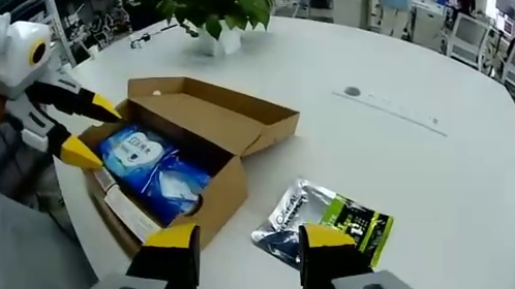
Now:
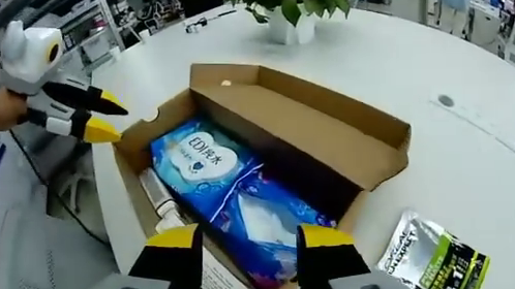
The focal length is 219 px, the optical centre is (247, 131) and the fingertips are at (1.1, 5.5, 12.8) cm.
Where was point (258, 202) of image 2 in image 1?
[173, 175]
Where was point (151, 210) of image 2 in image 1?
[102, 193]
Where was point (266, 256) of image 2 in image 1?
[174, 207]
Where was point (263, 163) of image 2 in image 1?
[178, 149]
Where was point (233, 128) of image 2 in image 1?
[159, 127]
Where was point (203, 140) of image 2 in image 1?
[138, 138]
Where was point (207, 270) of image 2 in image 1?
[136, 220]
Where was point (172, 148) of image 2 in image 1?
[116, 146]
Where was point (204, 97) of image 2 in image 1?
[139, 105]
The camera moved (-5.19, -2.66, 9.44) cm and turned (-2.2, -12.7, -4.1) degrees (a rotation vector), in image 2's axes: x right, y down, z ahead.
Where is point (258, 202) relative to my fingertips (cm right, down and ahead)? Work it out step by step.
In image 1: (173, 175)
Lens distortion: small
Without the rotation = (173, 175) rotated by (2.2, 12.7, 4.1) degrees = (222, 161)
Disparity in y = 161 - 202 = -41 px
Pixels from centre = 161 - 131 = 30 px
Depth = (focal length * move down - pixels from centre * move ahead) / disparity = (219 * (-2.66) - 30 * 9.44) / (-41) = (-582.54 - 283.2) / (-41) = -865.74 / (-41) = 21.1 cm
Right of the camera: about 1.0 cm
Down from the camera: about 7.2 cm
From the fingertips = (right, down, depth) - fingertips = (1.0, 7.2, 21.1) - (1.1, 5.5, 12.8) = (-0.1, 1.7, 8.3) cm
Is that point where the fingertips would close? no
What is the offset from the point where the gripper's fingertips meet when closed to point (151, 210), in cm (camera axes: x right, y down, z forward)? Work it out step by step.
In image 1: (102, 193)
Lens distortion: noticeable, but triangulation still works here
Without the rotation = (102, 193) rotated by (2.2, 12.7, 4.1) degrees = (161, 170)
Disparity in y = 170 - 210 = -40 px
Pixels from centre = 170 - 131 = 39 px
Depth = (focal length * move down - pixels from centre * move ahead) / disparity = (219 * (-2.66) - 39 * 9.44) / (-40) = (-582.54 - 368.16) / (-40) = -950.7 / (-40) = 23.8 cm
Right of the camera: about -11.9 cm
Down from the camera: about 9.7 cm
From the fingertips = (right, down, depth) - fingertips = (-11.9, 9.7, 23.8) - (1.1, 5.5, 12.8) = (-13.0, 4.2, 11.0) cm
Is that point where the fingertips would close? no
